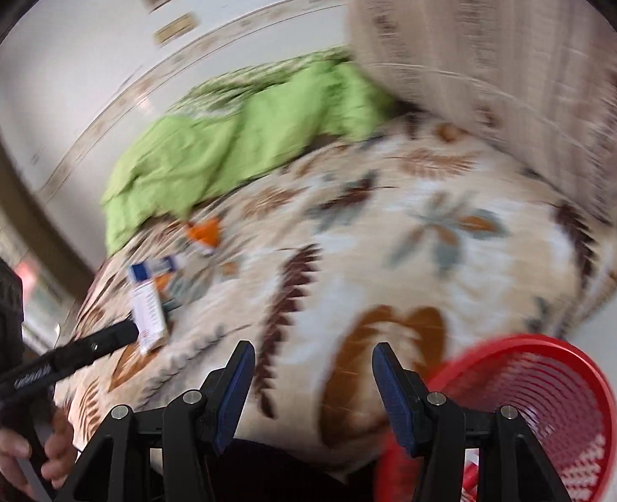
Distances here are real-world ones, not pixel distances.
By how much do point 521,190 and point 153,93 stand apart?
47.90 inches

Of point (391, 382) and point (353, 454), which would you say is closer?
point (391, 382)

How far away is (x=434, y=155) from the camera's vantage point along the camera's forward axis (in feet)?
1.448

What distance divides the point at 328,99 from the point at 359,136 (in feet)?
0.605

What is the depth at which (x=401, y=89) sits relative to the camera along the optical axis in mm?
551

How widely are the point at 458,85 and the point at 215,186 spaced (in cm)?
67.6

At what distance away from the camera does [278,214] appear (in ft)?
1.598

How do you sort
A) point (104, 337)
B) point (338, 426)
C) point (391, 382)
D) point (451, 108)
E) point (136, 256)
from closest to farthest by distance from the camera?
point (391, 382) → point (104, 337) → point (338, 426) → point (451, 108) → point (136, 256)

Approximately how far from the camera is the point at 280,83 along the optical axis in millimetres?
756

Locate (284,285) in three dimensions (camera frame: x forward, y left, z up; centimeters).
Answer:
(32.5, 3.0, -4.4)

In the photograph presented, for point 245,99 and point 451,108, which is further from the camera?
point 245,99

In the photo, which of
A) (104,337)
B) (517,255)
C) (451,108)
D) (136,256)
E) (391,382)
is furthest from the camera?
(136,256)

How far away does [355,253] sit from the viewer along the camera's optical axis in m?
0.318

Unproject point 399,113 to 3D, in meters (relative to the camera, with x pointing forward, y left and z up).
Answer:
(0.677, -0.270, 0.423)

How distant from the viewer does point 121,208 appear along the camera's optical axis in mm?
735

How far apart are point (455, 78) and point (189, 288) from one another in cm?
62.7

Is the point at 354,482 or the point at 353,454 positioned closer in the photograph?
the point at 354,482

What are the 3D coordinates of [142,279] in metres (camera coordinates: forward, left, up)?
(0.374, 0.282, -0.040)

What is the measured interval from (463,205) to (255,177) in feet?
1.869

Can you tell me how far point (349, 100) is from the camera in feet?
2.035

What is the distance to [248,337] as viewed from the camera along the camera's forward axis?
282 mm

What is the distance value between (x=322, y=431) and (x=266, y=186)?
567 millimetres

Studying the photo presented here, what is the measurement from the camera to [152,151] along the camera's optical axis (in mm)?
663
